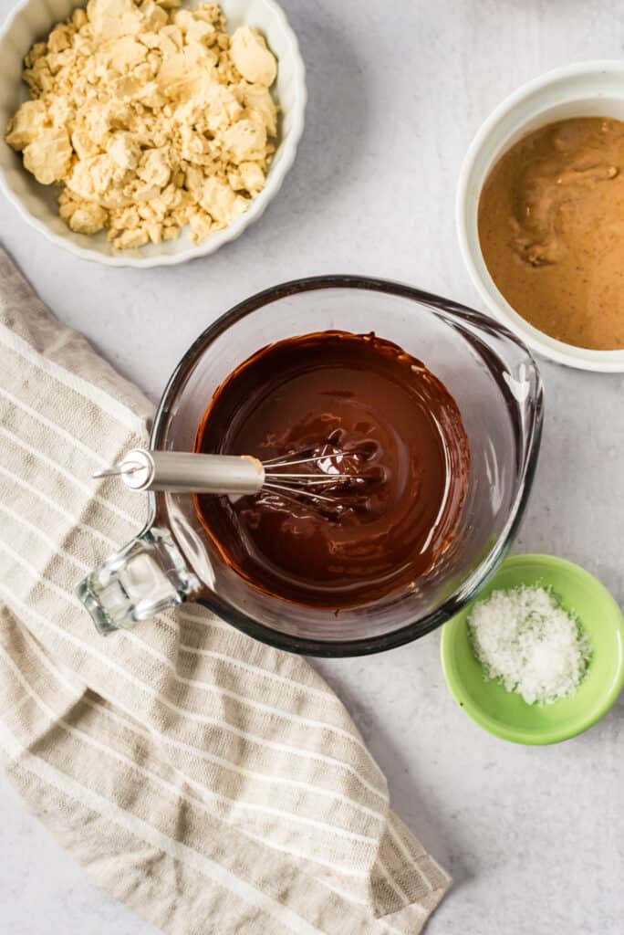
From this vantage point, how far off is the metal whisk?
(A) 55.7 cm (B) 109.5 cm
(A)
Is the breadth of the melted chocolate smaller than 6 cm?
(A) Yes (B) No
(B)
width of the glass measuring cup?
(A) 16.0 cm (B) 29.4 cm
(A)
